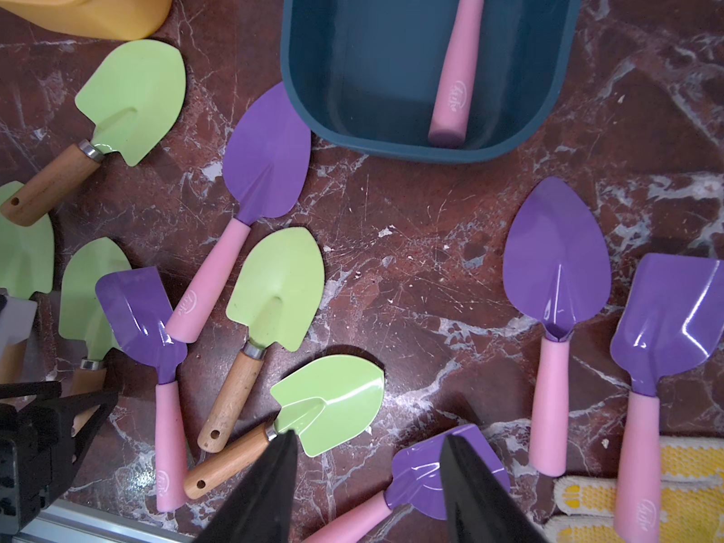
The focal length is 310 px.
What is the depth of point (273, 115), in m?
0.242
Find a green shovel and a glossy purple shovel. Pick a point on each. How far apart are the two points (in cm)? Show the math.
Green shovel: pixel (330, 397), depth ≈ 27.1 cm
Glossy purple shovel: pixel (130, 292), depth ≈ 26.6 cm
Offset in the image plane ≈ 19.4 cm
Depth offset = 27.1 - 26.6 = 0.5 cm
Total distance = √(offset in the image plane² + depth offset²) = √(19.4² + 0.5²) = 19.4 cm
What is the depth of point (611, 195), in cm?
23.3
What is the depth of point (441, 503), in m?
0.264
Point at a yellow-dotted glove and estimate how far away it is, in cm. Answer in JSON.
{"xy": [713, 512], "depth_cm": 23.5}
